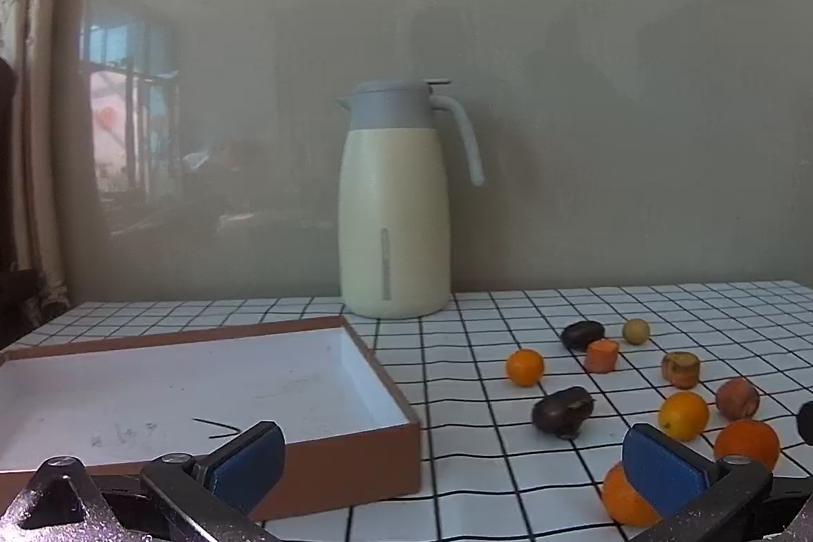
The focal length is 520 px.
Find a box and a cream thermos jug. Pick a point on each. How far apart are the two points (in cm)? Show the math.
Box: pixel (115, 404), depth ~ 35.8 cm
Cream thermos jug: pixel (394, 221), depth ~ 56.4 cm
Difference across the image ~ 27.3 cm
Depth difference = 56.4 - 35.8 = 20.6 cm
Distance = sqrt(difference across the image**2 + depth difference**2) = sqrt(27.3**2 + 20.6**2) = 34.2 cm
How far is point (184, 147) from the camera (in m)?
0.66
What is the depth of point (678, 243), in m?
0.74
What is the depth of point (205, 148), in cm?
65.9
